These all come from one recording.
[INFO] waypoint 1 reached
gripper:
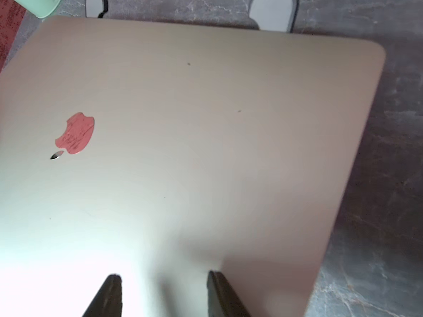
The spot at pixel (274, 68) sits 14.5 centimeters from the camera.
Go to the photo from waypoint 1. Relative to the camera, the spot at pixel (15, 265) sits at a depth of 12.2 centimeters.
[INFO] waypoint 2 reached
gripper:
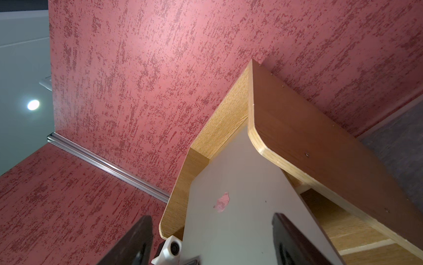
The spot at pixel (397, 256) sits 31.0 centimeters from the camera.
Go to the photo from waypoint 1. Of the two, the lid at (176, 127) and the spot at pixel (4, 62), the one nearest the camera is the lid at (176, 127).
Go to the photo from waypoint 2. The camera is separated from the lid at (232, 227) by 21.8 centimeters.
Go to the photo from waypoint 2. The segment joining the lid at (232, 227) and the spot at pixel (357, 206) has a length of 14.8 centimeters.
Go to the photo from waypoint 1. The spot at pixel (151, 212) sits 12.1 centimeters from the camera.
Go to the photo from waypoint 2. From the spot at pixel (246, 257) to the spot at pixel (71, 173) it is 86.5 centimeters.
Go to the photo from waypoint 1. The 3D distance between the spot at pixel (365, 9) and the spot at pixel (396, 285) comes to 23.5 centimeters.
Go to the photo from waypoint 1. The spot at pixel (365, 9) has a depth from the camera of 27.1 centimeters.
